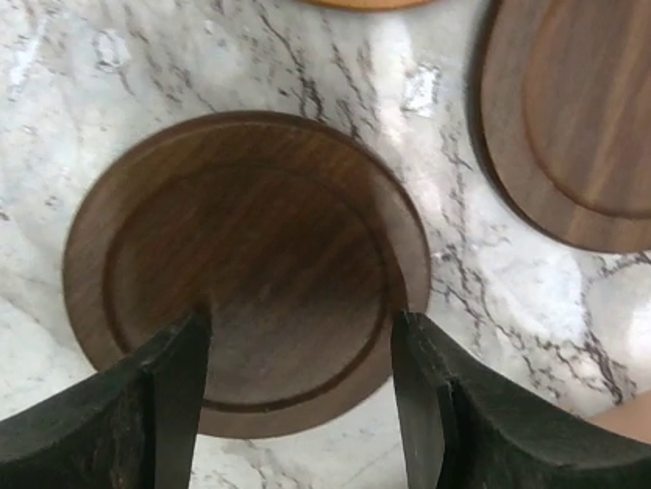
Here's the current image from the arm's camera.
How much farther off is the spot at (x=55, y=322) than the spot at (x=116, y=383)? 2.3 inches.
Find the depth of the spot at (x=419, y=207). 6.0 inches.
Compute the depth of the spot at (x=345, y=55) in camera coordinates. 5.3 inches.
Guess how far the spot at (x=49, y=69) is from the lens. 5.1 inches.
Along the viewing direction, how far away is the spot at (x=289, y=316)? 6.0 inches.
